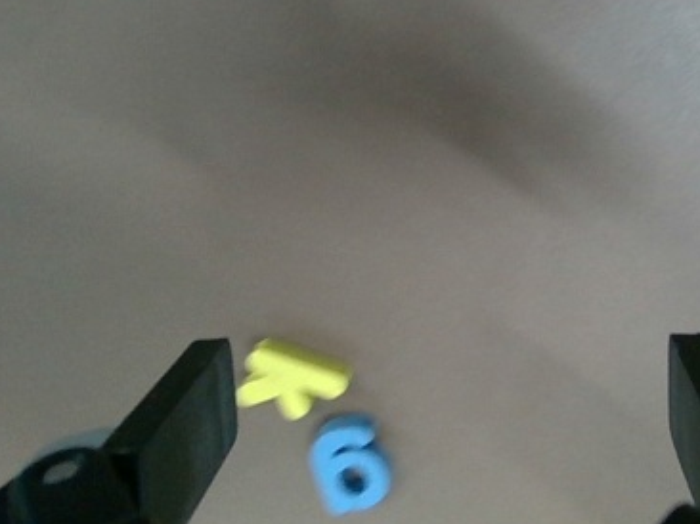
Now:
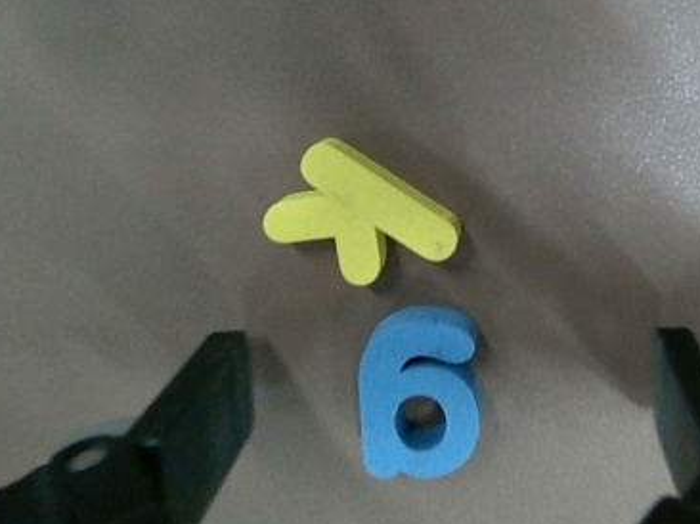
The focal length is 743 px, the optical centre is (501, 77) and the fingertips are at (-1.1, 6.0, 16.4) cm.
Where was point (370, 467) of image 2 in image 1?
[327, 510]
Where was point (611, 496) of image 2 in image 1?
[498, 509]
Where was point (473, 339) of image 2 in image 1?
[372, 430]
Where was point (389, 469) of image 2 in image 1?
[340, 509]
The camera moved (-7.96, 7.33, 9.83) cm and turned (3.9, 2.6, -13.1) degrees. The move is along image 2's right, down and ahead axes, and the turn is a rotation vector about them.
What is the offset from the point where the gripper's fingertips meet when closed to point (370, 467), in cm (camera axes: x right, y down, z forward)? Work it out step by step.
Match in image 1: (327, 510)
Lens distortion: small
Corrected for the turn = (327, 510) rotated by (-3.9, -2.6, 13.1) degrees = (178, 529)
Parallax in x = 178 - 370 = -192 px
Pixels from centre = 178 - 501 = -323 px
Depth = (focal length * move right - pixels from centre * move ahead) / parallax = (743 * (-7.96) - (-323) * 9.83) / (-192) = (-5914.28 - (-3175.09)) / (-192) = -2739.19 / (-192) = 14.3 cm
Right of the camera = (x - centre x) * depth / focal length = (370 - 501) * 14.3 / 743 = -2.5 cm
Down from the camera = (y - centre y) * depth / focal length = (467 - 77) * 14.3 / 743 = 7.5 cm
Offset = (right, down, depth) - fingertips = (-2.5, 7.5, 14.3) - (-1.1, 6.0, 16.4) = (-1.4, 1.5, -2.1) cm
Is that point where the fingertips would close? maybe
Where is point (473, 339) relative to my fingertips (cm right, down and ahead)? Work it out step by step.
Match in image 1: (372, 430)
Lens distortion: small
Corrected for the turn = (372, 430) rotated by (-3.9, -2.6, 13.1) degrees = (246, 454)
Parallax in x = 246 - 473 = -227 px
Pixels from centre = 246 - 501 = -255 px
Depth = (focal length * move right - pixels from centre * move ahead) / parallax = (743 * (-7.96) - (-255) * 9.83) / (-227) = (-5914.28 - (-2506.65)) / (-227) = -3407.63 / (-227) = 15.0 cm
Right of the camera = (x - centre x) * depth / focal length = (473 - 501) * 15.0 / 743 = -0.6 cm
Down from the camera = (y - centre y) * depth / focal length = (339 - 77) * 15.0 / 743 = 5.3 cm
Offset = (right, down, depth) - fingertips = (-0.6, 5.3, 15.0) - (-1.1, 6.0, 16.4) = (0.5, -0.7, -1.4) cm
Is that point where the fingertips would close? yes
